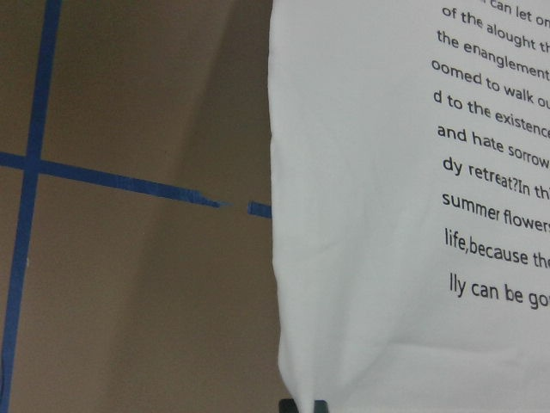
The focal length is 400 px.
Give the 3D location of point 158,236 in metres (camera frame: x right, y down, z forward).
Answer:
(-0.088, 0.021, 0.301)

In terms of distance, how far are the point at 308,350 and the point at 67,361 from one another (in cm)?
20.5

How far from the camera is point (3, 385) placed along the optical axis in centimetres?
26.2

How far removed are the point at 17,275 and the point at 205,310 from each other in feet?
0.43

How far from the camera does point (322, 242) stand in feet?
0.65

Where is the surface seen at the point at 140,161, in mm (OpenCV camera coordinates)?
(-100, -35, 298)

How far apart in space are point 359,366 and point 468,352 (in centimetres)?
6.8

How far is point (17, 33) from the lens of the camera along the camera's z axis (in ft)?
0.89

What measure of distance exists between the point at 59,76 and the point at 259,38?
144 mm

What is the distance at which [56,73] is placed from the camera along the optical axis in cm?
28.0

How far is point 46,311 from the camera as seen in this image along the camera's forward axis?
0.28 metres

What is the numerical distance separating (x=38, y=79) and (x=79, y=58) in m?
0.03

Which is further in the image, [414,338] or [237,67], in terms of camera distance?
[237,67]

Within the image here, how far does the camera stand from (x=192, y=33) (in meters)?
0.29

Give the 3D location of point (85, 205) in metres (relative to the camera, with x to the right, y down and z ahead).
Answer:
(-0.137, -0.003, 0.288)

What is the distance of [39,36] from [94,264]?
16.3 centimetres

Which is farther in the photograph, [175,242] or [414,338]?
[175,242]

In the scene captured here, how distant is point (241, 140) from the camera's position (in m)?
0.30

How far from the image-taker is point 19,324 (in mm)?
283

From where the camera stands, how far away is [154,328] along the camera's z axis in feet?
0.98

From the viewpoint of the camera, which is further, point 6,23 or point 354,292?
point 6,23
